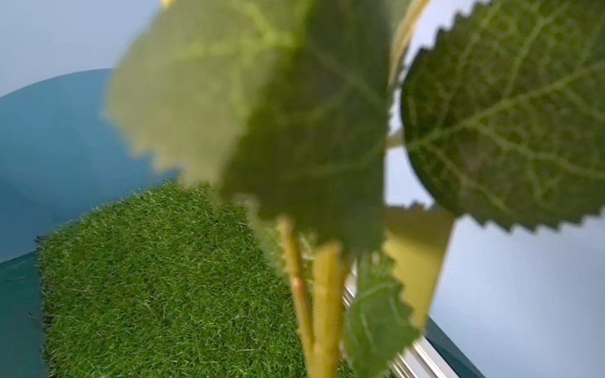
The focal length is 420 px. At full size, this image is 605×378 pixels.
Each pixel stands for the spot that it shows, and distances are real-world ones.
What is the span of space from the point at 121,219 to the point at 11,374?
0.782ft

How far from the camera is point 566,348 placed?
0.28 metres

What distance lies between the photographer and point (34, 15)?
0.51m

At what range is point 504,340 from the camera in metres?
0.33

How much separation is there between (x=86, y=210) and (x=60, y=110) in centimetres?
14.4

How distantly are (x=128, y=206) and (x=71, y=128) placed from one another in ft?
0.47

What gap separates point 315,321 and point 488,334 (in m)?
0.31

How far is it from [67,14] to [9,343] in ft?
1.23

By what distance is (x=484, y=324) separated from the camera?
0.34 meters

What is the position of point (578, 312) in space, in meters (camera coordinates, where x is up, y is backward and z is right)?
(-0.072, -0.262, 0.175)

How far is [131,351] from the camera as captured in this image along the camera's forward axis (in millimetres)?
473

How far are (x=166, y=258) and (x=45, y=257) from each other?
17.4cm

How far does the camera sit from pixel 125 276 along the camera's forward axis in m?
0.56

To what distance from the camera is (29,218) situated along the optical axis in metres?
0.59

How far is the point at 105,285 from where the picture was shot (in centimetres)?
55.1

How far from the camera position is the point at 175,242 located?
60.8 cm

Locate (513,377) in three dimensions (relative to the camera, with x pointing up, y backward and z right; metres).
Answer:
(-0.138, -0.329, 0.166)

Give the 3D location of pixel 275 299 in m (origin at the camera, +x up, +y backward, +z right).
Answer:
(-0.124, -0.514, -0.032)
